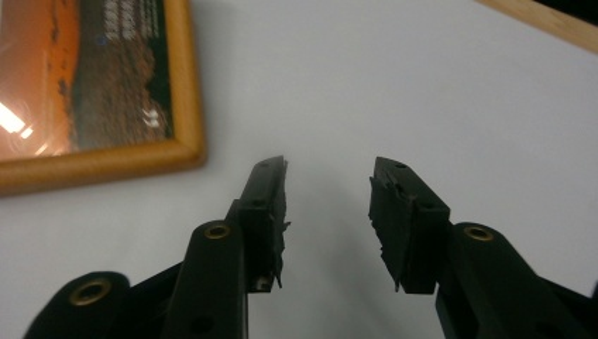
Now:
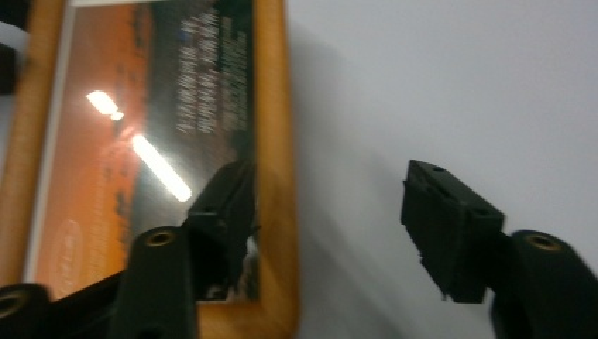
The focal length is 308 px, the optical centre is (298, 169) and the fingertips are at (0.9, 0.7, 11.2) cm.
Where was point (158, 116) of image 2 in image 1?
[90, 29]
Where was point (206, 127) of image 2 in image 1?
[129, 36]
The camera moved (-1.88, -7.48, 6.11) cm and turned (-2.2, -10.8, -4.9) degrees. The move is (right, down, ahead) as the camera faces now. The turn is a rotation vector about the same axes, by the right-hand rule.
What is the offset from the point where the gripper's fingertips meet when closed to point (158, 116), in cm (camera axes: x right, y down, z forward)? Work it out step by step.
Match in image 1: (90, 29)
Lens distortion: small
With the camera's turn undone = (90, 29) rotated by (2.2, 10.8, 4.9) degrees = (175, 15)
Shift in y = 15 - 116 = -101 px
Pixels from centre = 15 - 169 = -154 px
Depth = (focal length * move down - pixels from centre * move ahead) / shift = (308 * (-7.48) - (-154) * 6.11) / (-101) = (-2303.84 - (-940.94)) / (-101) = -1362.9 / (-101) = 13.5 cm
Right of the camera = (x - centre x) * depth / focal length = (158 - 298) * 13.5 / 308 = -6.1 cm
Down from the camera = (y - centre y) * depth / focal length = (116 - 169) * 13.5 / 308 = -2.3 cm
Offset = (right, down, depth) - fingertips = (-6.1, -2.3, 13.5) - (0.9, 0.7, 11.2) = (-7.0, -3.0, 2.3) cm
Is that point where the fingertips would close? no
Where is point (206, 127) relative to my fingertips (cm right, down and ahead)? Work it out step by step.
Match in image 1: (129, 36)
Lens distortion: small
With the camera's turn undone = (129, 36) rotated by (2.2, 10.8, 4.9) degrees = (207, 22)
Shift in y = 22 - 127 = -105 px
Pixels from centre = 22 - 169 = -147 px
Depth = (focal length * move down - pixels from centre * move ahead) / shift = (308 * (-7.48) - (-147) * 6.11) / (-105) = (-2303.84 - (-898.17)) / (-105) = -1405.67 / (-105) = 13.4 cm
Right of the camera = (x - centre x) * depth / focal length = (206 - 298) * 13.4 / 308 = -4.0 cm
Down from the camera = (y - centre y) * depth / focal length = (127 - 169) * 13.4 / 308 = -1.8 cm
Offset = (right, down, depth) - fingertips = (-4.0, -1.8, 13.4) - (0.9, 0.7, 11.2) = (-4.9, -2.5, 2.2) cm
Is that point where the fingertips would close? no
